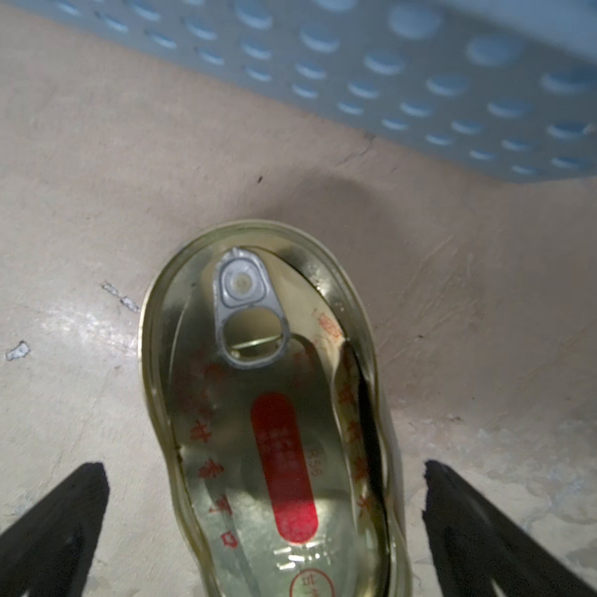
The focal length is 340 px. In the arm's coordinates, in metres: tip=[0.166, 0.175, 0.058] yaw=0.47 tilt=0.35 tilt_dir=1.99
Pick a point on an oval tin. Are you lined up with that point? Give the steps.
Oval tin: pixel (278, 413)
Going straight down, the gripper lands at: (265, 467)
Error right in the picture ≈ 0.003 m
Error up in the picture ≈ 0.017 m
Picture right, in the arm's axes = (cos(yaw), sin(yaw)) = (cos(0.47), sin(0.47)) = (0.892, 0.453)
Picture up, in the arm's axes = (-sin(yaw), cos(yaw)) = (-0.453, 0.892)
Move = error right * picture right + error up * picture up = 0.003 * (0.892, 0.453) + 0.017 * (-0.453, 0.892) = (-0.005, 0.017) m
Goal = tip + move = (0.166, 0.175) + (-0.005, 0.017) = (0.161, 0.192) m
Length of the move = sqrt((-0.005)^2 + 0.017^2) = 0.018 m
Lined up (within 0.02 m)? 0.018 < 0.02, so yes
